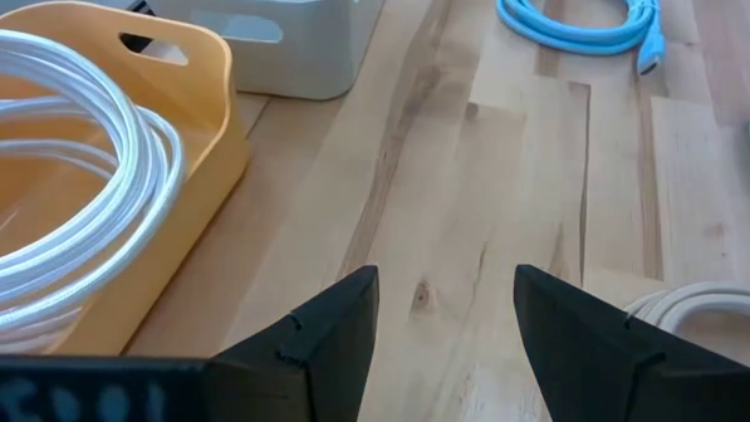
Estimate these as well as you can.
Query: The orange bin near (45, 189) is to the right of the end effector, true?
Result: no
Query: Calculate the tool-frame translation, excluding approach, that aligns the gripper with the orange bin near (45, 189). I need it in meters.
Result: left 0.243 m; down 0.021 m
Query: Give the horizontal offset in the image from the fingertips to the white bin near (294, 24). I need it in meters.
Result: left 0.080 m
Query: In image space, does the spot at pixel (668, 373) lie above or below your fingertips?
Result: below
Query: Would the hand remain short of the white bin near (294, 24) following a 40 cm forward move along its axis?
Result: no
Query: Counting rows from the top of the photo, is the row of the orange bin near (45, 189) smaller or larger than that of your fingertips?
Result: smaller
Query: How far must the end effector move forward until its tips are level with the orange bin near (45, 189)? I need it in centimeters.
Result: approximately 15.3 cm
